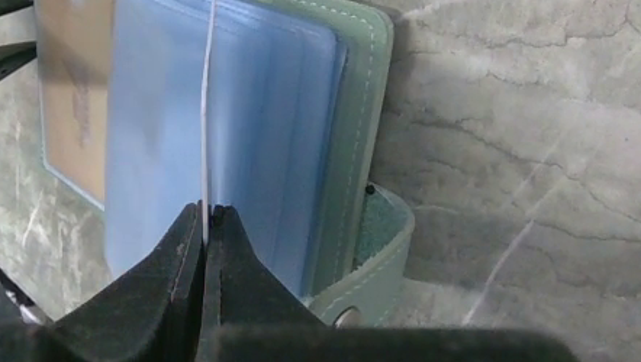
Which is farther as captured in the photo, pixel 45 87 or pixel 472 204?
pixel 45 87

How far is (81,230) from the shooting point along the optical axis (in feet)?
0.858

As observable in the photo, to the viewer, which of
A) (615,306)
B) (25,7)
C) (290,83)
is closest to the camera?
(615,306)

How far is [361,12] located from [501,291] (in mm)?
68

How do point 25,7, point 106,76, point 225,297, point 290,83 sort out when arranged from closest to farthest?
point 225,297 < point 290,83 < point 106,76 < point 25,7

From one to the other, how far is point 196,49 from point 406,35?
0.060 metres

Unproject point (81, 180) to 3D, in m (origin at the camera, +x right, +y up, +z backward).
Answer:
(-0.090, 0.000, -0.229)

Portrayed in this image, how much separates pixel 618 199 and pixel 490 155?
2.4 cm

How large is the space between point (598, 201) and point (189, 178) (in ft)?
0.350

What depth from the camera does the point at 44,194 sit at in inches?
10.93

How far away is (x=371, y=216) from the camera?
15.5 centimetres

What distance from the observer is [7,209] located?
0.311m

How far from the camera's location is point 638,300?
12.4 centimetres

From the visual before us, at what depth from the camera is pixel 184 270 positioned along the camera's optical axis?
0.099 m

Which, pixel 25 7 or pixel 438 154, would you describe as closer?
pixel 438 154

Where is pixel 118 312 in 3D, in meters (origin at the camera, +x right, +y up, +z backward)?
(-0.027, -0.017, -0.081)

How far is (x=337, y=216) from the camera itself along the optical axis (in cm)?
15.9

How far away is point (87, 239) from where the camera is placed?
0.261 metres

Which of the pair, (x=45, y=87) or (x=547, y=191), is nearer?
(x=547, y=191)

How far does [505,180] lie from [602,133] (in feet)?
0.069

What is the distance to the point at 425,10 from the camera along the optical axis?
0.438ft

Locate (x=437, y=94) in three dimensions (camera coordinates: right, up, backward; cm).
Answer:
(2.4, 1.9, -13.8)
